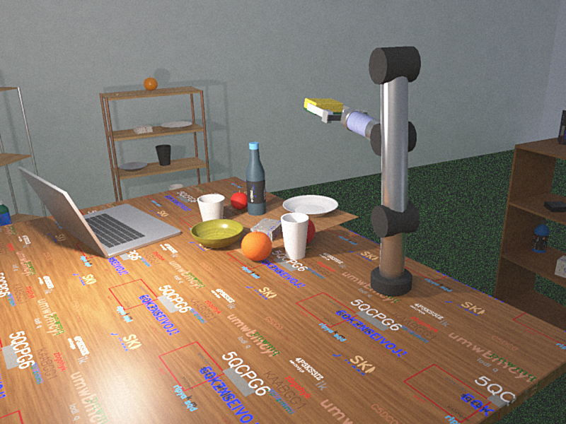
Q1. Where along the depth axis is the spot at (320, 229), counting from the camera? I need it in m. A rough figure will do.
A1. Relative to the camera, the spot at (320, 229) sits at a depth of 1.5 meters.

Q2. The laptop at (107, 223) vs the spot at (293, 349), which is nearer the lens?
A2. Measured from the camera, the closer of the laptop at (107, 223) and the spot at (293, 349) is the spot at (293, 349).

Q3. Quick one: how much further out is the plate at (310, 205) than the spot at (377, 248)? I need it in m. A rough figure will do.
A3. Subtracting the depth of the spot at (377, 248) from that of the plate at (310, 205) gives 0.3 meters.

